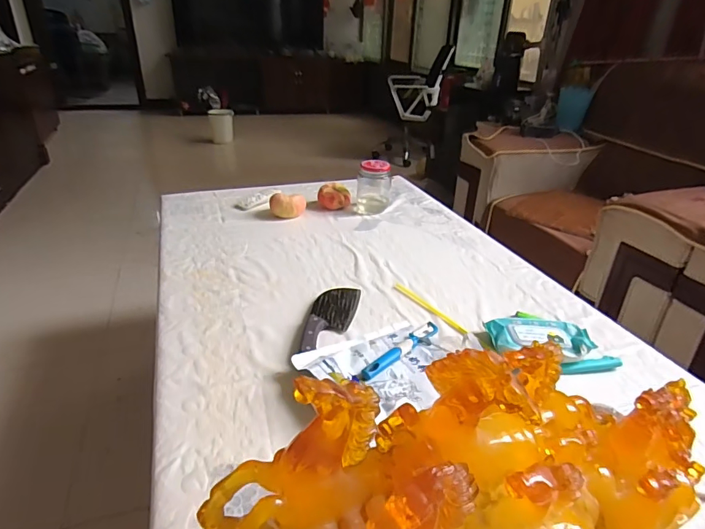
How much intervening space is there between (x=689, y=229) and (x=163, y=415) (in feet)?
4.110

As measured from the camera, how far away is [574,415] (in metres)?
0.356

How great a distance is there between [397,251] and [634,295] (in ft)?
2.425

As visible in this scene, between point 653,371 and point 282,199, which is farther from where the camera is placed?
point 282,199

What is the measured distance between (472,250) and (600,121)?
4.301 feet

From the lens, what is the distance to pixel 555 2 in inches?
94.69

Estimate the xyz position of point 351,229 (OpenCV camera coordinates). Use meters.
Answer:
(-0.002, -0.091, 1.169)

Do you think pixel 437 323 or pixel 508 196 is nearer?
pixel 437 323

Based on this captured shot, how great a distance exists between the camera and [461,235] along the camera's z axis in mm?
1161

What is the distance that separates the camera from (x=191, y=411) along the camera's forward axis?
0.609 m

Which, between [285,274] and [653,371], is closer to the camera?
[653,371]

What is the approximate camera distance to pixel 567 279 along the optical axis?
1480 millimetres

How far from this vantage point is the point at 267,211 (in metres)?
1.236

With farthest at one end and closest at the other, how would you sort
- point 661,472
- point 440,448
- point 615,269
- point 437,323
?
point 615,269 → point 437,323 → point 661,472 → point 440,448

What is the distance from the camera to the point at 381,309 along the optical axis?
33.28 inches

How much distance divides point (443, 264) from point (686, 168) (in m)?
1.225

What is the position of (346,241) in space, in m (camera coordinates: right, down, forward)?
(-0.015, -0.056, 1.098)

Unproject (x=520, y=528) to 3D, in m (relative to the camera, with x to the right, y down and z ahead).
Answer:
(0.094, 0.149, 0.252)

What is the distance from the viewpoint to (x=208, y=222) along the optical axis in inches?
46.13

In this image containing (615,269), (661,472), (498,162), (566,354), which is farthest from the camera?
(498,162)

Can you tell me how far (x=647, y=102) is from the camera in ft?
5.830

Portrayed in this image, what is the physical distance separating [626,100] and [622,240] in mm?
900

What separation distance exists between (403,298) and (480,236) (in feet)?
1.267
